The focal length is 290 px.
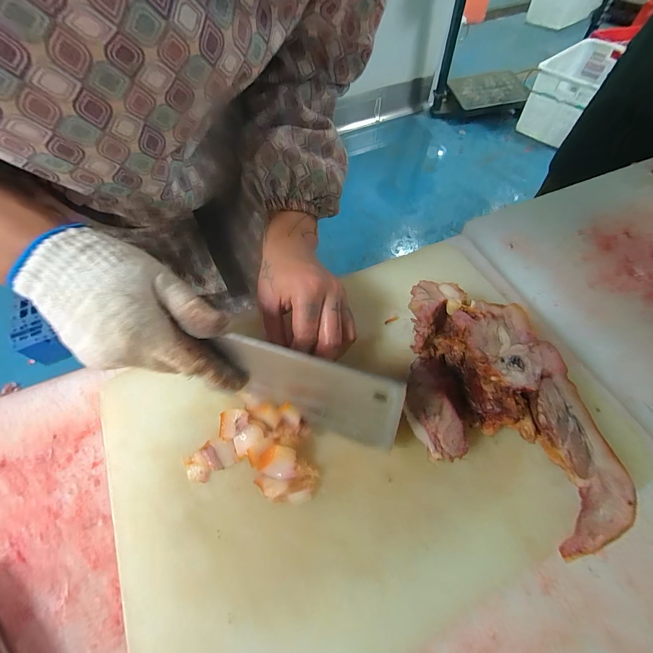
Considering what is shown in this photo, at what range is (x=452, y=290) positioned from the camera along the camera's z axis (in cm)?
28.8

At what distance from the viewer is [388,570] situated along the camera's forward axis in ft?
0.781

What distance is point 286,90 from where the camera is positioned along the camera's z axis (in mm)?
279

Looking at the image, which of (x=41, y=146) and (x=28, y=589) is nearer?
(x=41, y=146)

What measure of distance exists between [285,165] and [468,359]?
253 millimetres

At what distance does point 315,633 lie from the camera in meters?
0.216

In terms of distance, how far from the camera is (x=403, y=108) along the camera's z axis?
2.245m

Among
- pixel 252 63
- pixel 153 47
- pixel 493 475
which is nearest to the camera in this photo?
pixel 153 47

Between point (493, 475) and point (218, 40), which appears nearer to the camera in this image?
point (218, 40)

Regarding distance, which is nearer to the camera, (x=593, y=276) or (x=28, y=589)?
(x=28, y=589)

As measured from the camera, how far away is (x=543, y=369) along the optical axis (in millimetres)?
251

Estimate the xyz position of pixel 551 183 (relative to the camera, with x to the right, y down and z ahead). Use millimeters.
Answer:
(688, -437, 895)

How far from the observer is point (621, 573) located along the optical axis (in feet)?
0.792

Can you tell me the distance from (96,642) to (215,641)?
105 mm

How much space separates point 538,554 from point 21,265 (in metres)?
0.446

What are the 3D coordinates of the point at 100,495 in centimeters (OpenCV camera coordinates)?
(-21.7, 16.3, 28.1)

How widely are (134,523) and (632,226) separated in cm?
72.6

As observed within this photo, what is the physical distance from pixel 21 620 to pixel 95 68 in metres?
0.403

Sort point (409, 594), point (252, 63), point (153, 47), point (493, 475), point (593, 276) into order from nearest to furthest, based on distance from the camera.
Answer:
1. point (153, 47)
2. point (252, 63)
3. point (409, 594)
4. point (493, 475)
5. point (593, 276)

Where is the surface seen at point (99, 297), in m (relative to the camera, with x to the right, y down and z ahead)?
(-0.153, -0.020, 0.198)

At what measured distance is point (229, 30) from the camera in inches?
6.60

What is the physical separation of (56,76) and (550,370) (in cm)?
37.3

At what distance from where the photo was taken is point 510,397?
24.4 cm
